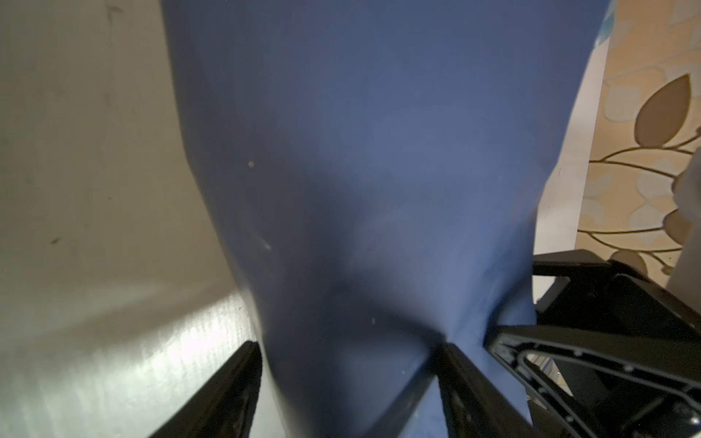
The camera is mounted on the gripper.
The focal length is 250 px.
Who is nearer to the camera, the point at column 613, row 75 or the point at column 160, row 193? Tell me briefly.
The point at column 160, row 193, I think.

Range to the point at column 120, row 361? Roughly is fine. Tell me briefly.
95 millimetres.

Quick check: how far is the point at column 69, row 410 from the point at column 160, row 193? Roughly is fine. Tell me briefly.
My estimate is 80 millimetres.

How far is it from the point at column 78, row 111 over to the point at column 613, row 75? Roughly is fine. Tell me briefly.
Estimated: 752 millimetres.

Let me know the depth of the point at column 69, row 410. Roughly is fine. Tell me briefly.
Maybe 89 millimetres.

i need the depth for the point at column 78, row 111
Roughly is fine. Tell me briefly.
79 millimetres.

distance camera the point at column 124, row 381
Roughly is fine. Tell me briefly.
Depth: 97 millimetres.

Tell me how far into the scene the point at column 85, row 389 sits, measured from the camera. Roughly is fine. Tell me briefly.
Estimated at 91 millimetres.

